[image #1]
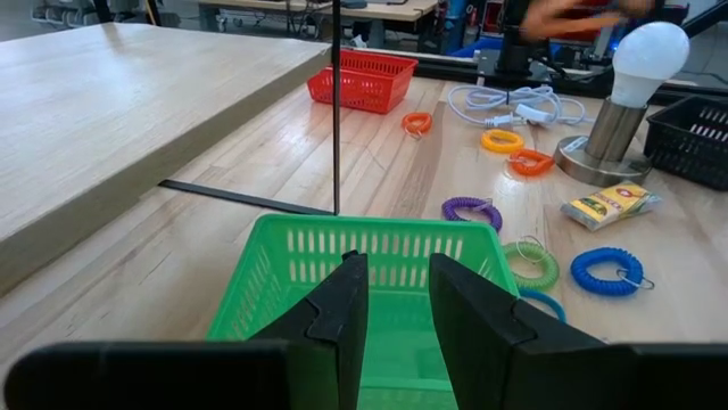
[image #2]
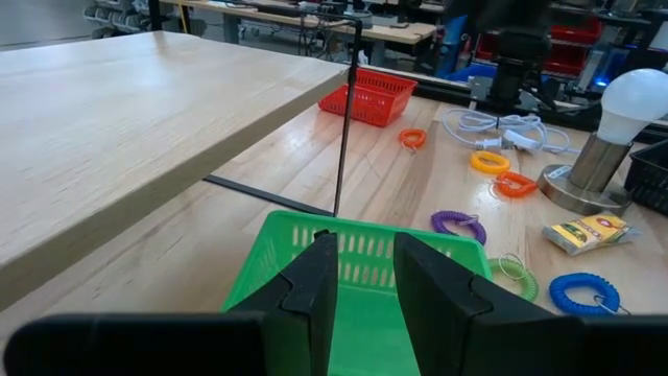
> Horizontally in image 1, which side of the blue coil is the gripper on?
Left.
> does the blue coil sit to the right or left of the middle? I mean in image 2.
Right.
